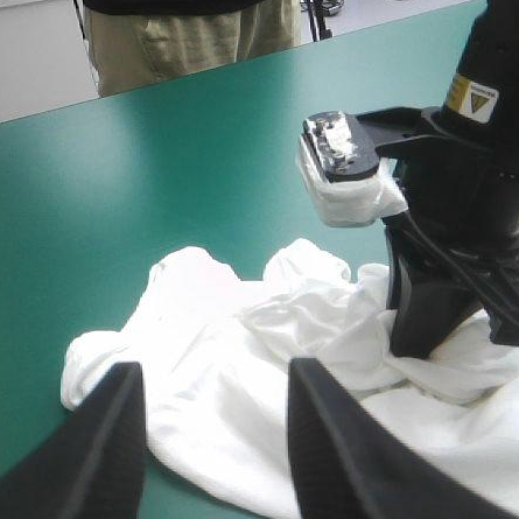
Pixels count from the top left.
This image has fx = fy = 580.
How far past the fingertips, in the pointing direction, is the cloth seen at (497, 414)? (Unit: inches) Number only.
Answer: 6.4
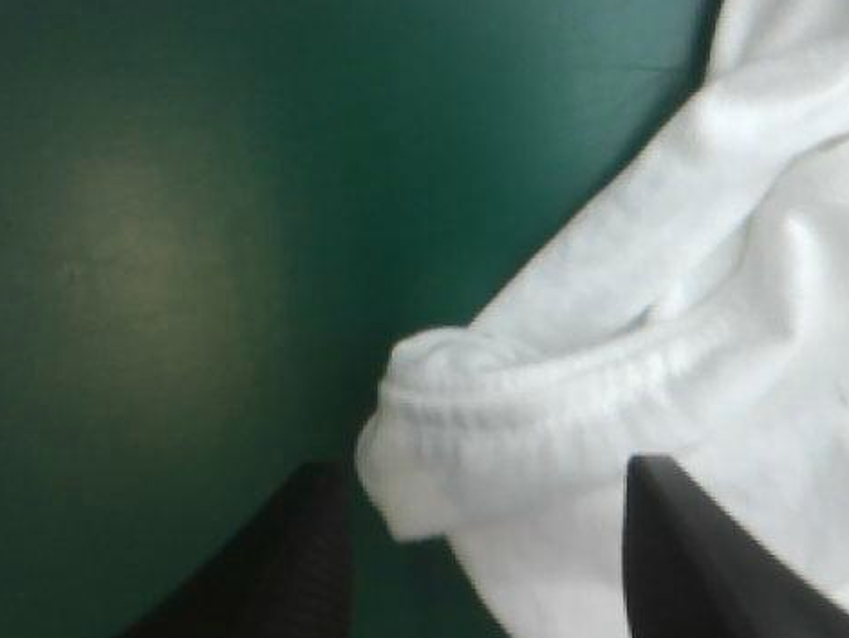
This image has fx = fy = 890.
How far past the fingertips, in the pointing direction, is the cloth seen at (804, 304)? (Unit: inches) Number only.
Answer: 1.8
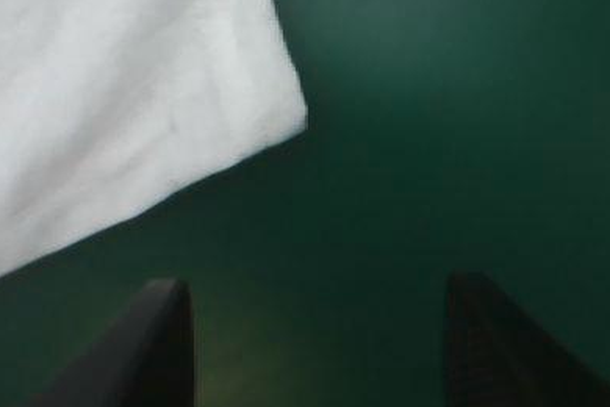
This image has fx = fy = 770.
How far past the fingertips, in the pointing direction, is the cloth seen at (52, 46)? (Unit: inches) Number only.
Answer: 3.6
